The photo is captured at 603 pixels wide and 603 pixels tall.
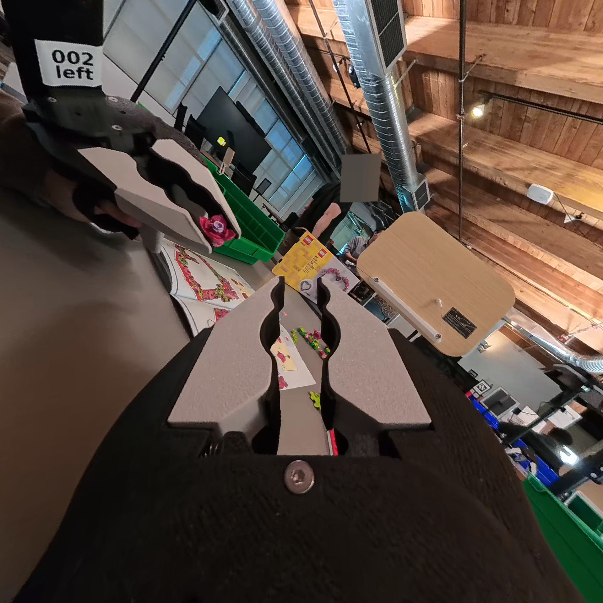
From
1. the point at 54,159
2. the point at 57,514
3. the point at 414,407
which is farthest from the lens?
the point at 54,159

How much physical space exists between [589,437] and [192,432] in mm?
7166

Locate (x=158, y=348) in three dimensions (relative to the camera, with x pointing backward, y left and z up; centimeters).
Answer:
(-19.1, 10.8, -3.6)

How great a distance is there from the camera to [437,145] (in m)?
3.668

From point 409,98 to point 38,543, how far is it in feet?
17.028

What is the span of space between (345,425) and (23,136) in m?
0.301

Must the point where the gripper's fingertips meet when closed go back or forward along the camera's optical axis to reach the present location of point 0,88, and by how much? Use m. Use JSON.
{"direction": "forward", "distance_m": 0.201}

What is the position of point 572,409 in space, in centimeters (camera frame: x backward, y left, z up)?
(-398.5, -426.2, -169.9)

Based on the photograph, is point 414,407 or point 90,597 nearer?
point 90,597

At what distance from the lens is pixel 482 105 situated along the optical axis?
2.825m

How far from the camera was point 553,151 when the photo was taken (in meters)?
2.869

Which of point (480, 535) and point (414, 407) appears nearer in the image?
point (480, 535)

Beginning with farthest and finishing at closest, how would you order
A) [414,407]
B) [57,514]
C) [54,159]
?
1. [54,159]
2. [57,514]
3. [414,407]

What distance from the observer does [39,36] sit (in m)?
0.151

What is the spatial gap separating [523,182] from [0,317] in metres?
4.252

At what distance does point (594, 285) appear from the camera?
4.077 m

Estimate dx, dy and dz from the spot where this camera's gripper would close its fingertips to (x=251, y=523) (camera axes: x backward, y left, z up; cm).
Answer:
(10.9, 0.8, -5.2)

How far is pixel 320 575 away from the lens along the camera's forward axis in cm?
3.9

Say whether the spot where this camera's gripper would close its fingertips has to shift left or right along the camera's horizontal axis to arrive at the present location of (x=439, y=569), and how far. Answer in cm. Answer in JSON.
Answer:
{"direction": "right", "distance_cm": 2.2}

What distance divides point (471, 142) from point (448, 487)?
15.071ft

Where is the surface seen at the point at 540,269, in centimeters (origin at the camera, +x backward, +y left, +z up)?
(-464.3, -438.3, 59.1)

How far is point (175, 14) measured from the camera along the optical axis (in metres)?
4.615

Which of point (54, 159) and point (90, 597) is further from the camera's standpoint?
point (54, 159)

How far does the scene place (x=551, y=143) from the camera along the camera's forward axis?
2800mm

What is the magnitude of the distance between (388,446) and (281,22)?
557.1 cm

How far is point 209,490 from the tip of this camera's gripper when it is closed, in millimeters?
117

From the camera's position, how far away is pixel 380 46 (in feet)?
7.672
